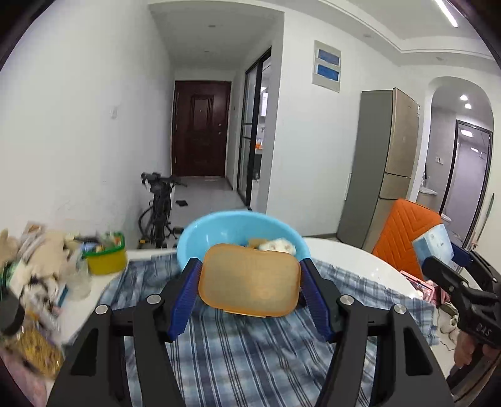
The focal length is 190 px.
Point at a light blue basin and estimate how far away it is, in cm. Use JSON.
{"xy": [219, 229], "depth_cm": 53.4}
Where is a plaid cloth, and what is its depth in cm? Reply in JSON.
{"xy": [250, 351], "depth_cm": 30.6}
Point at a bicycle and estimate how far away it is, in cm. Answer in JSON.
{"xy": [158, 207], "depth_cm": 109.5}
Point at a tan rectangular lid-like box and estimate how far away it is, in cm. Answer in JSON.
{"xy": [249, 280], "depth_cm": 10.5}
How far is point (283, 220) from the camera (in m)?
1.94
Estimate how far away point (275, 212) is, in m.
1.87
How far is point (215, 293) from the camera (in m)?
0.10
